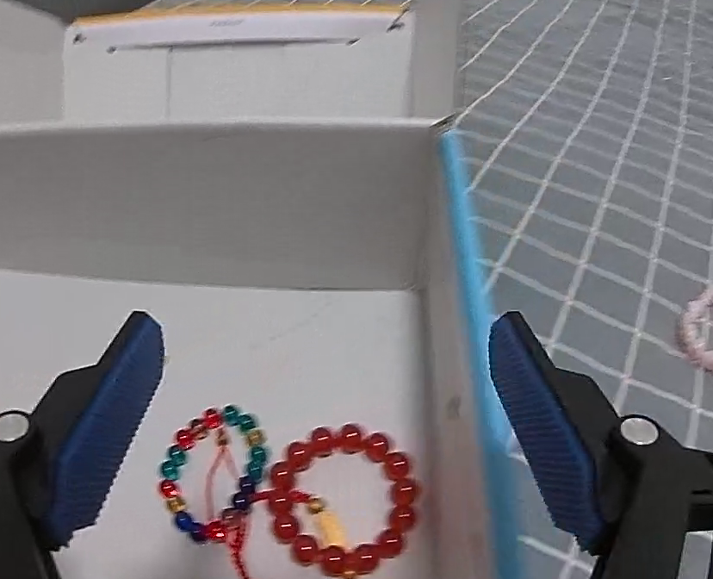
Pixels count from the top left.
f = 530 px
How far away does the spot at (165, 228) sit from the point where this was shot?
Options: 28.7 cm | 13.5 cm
28.7 cm
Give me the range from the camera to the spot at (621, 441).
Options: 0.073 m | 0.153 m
0.073 m
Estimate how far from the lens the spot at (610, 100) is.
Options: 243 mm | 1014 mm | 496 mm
496 mm
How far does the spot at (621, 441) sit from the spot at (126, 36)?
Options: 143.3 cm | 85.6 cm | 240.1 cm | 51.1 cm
51.1 cm
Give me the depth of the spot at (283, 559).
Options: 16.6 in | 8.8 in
8.8 in
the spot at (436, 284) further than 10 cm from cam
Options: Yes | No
Yes
